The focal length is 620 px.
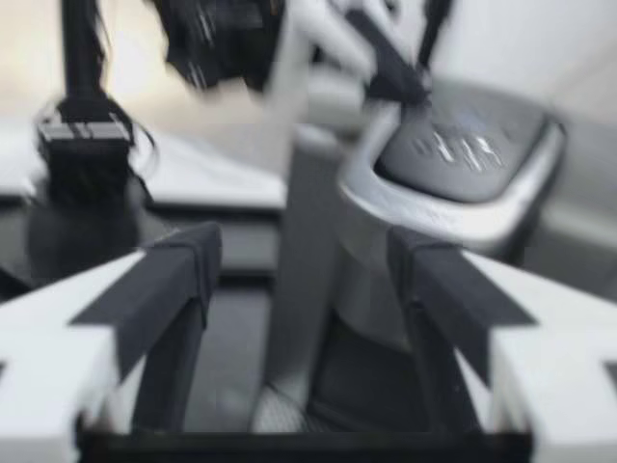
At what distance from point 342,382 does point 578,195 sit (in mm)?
236

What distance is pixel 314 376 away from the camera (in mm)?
518

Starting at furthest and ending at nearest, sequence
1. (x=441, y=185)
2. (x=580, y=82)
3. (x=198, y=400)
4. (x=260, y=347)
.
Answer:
(x=580, y=82)
(x=260, y=347)
(x=198, y=400)
(x=441, y=185)

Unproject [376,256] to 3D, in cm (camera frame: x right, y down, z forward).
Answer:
(3.9, 0.9, 34.0)

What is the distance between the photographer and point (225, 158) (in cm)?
101.4

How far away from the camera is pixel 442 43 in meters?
1.160

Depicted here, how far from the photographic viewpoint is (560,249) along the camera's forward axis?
382 mm

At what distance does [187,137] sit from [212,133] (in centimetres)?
4.4

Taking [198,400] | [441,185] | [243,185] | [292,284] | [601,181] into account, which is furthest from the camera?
[243,185]

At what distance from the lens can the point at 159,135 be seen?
101.3cm

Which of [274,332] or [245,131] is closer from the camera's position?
[274,332]

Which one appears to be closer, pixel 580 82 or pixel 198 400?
pixel 198 400

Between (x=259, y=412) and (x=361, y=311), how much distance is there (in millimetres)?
207

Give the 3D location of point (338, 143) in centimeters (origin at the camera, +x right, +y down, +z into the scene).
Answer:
(2.2, -6.6, 41.5)

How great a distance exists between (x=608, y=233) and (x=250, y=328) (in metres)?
0.391

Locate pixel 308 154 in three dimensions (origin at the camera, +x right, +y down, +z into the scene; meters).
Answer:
(0.001, -0.059, 0.425)

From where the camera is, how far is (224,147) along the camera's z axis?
1.005 meters

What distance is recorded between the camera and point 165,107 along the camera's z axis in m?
0.988

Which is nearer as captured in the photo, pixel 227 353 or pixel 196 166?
pixel 227 353

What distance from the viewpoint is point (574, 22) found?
1.101 metres

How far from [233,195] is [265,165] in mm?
108

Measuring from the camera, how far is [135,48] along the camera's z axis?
94.8 centimetres

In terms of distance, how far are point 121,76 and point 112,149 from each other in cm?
39.0
